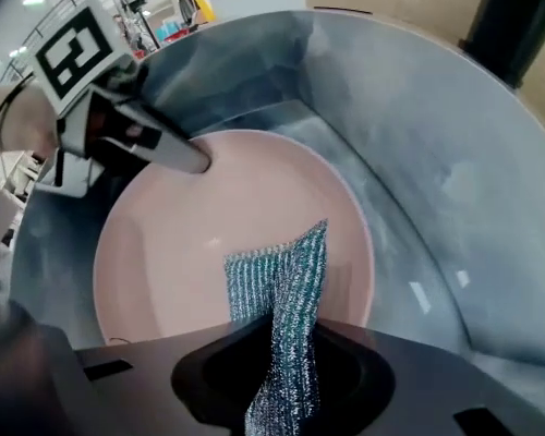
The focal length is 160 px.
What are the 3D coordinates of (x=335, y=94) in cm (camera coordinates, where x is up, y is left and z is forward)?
(13.4, -6.3, 14.8)

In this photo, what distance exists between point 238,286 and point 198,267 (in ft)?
0.177

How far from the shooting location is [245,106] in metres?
0.219

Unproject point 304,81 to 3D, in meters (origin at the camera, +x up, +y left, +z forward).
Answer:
(0.185, -0.038, 0.187)

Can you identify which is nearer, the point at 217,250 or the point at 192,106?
the point at 217,250

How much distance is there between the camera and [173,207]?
171mm

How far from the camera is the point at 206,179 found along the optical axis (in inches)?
6.77

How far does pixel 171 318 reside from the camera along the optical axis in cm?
13.0

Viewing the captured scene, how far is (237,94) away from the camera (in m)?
0.201

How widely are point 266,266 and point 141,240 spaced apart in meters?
0.150

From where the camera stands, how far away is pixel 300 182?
141 millimetres

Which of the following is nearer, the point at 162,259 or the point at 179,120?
the point at 162,259

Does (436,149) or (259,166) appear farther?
(259,166)

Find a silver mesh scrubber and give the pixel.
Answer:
[277,292]

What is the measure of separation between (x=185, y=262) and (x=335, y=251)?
13.9 cm

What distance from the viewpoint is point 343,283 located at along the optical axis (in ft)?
0.337

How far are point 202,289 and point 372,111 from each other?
0.216 meters

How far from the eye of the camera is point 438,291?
92 mm
